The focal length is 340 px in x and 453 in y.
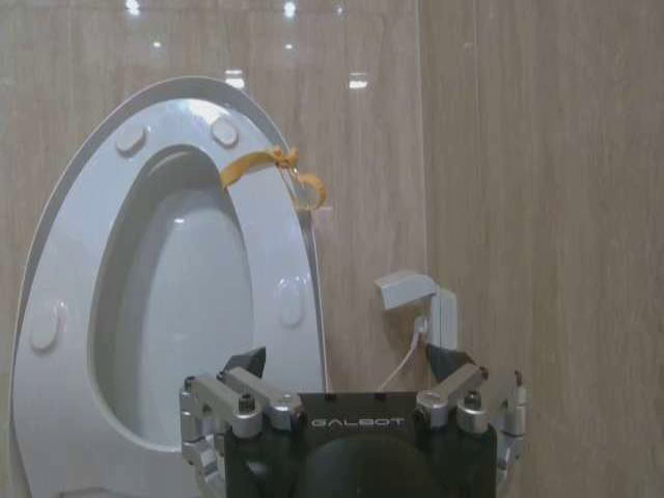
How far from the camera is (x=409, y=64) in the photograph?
0.792m

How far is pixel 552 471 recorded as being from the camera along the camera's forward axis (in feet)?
1.298

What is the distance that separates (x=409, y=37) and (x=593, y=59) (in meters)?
0.529

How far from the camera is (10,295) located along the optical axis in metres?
0.655

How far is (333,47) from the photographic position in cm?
77.7

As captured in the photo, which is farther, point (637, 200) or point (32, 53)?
point (32, 53)

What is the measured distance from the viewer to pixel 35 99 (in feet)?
2.264

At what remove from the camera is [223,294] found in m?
0.492

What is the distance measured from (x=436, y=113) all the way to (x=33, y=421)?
75.0 centimetres

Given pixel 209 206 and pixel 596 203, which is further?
pixel 209 206

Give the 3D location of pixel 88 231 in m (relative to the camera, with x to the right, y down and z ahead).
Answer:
(-0.316, -0.020, 0.427)

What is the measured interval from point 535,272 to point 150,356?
0.522 m

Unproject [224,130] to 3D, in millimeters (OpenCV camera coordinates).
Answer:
(-152, -128, 465)

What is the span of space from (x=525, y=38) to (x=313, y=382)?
42.4cm

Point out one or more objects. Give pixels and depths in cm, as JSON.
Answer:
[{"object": "raised lid", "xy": [177, 297], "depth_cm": 48.6}]

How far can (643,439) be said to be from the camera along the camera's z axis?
0.943 ft

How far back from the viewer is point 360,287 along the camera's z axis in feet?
2.484

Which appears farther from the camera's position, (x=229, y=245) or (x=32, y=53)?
(x=32, y=53)
